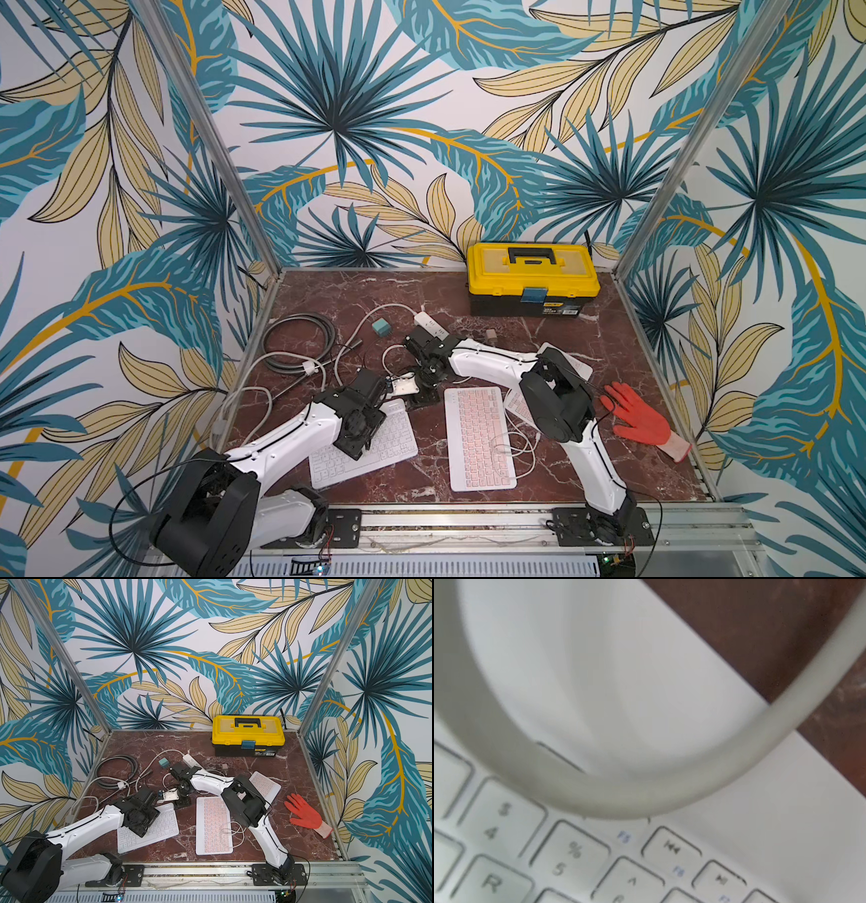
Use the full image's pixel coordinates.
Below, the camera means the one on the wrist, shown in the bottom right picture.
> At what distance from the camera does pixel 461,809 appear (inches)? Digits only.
3.1
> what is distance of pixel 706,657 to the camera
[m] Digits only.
0.076
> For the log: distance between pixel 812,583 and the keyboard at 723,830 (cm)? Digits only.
5.7
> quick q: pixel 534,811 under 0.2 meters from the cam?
yes
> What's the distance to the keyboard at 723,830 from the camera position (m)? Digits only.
0.084
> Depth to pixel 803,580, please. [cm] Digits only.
7.5
